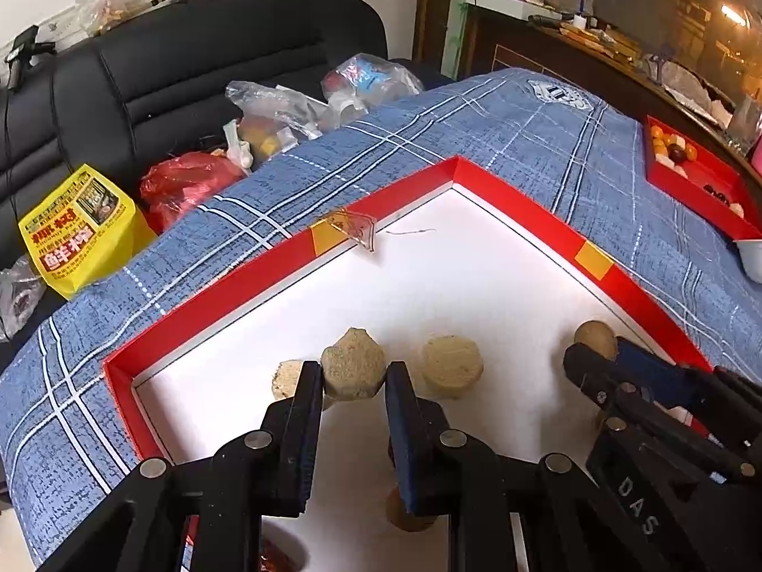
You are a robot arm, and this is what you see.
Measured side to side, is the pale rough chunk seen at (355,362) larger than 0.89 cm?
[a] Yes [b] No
a
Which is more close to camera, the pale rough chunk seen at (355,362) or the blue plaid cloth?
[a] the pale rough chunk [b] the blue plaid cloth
a
